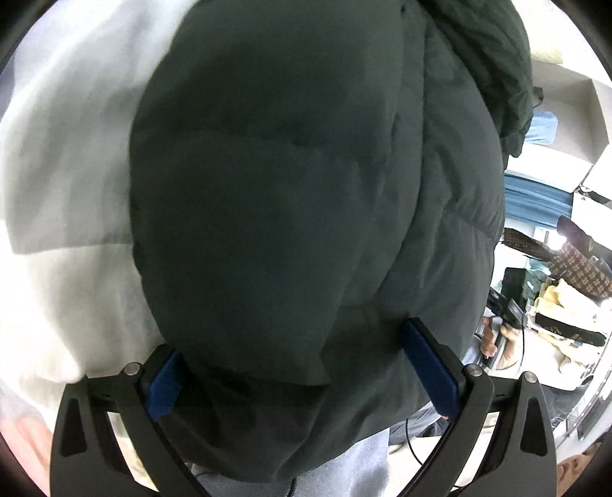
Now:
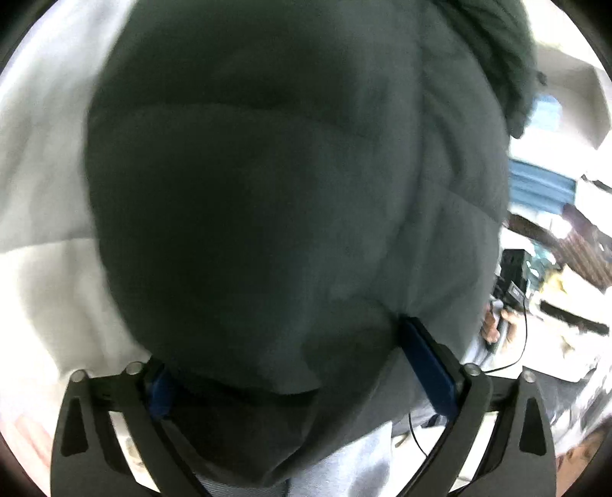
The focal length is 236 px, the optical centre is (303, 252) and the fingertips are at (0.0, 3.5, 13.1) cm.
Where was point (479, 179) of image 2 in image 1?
[475, 199]
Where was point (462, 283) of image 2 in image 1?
[460, 292]
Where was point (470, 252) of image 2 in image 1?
[466, 265]
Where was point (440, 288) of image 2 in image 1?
[440, 297]
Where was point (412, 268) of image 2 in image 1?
[415, 277]
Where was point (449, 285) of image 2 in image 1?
[449, 294]
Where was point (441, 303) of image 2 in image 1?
[442, 311]
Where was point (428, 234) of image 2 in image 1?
[429, 249]
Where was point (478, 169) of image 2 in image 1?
[474, 190]
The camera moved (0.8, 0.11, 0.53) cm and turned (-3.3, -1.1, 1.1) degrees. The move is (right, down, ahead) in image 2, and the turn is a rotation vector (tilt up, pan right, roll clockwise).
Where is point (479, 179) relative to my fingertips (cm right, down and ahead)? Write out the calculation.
Same point in image 1: (475, 199)
Lens distortion: too large to triangulate
Estimated depth ~ 11.5 cm
Right of the camera ~ 11.4 cm
Down from the camera ~ -4.7 cm
From the fingertips = (right, down, depth) - fingertips = (11.4, -4.7, 11.5) - (0.0, 3.5, 13.1) = (11.4, -8.2, -1.6) cm
Between the fingers? no
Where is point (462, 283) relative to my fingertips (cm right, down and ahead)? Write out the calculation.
Same point in image 1: (460, 292)
Lens distortion: too large to triangulate
Estimated depth ~ 13.3 cm
Right of the camera ~ 10.8 cm
Down from the camera ~ 2.1 cm
From the fingertips = (right, down, depth) - fingertips = (10.8, 2.1, 13.3) - (0.0, 3.5, 13.1) = (10.8, -1.4, 0.2) cm
Between the fingers? no
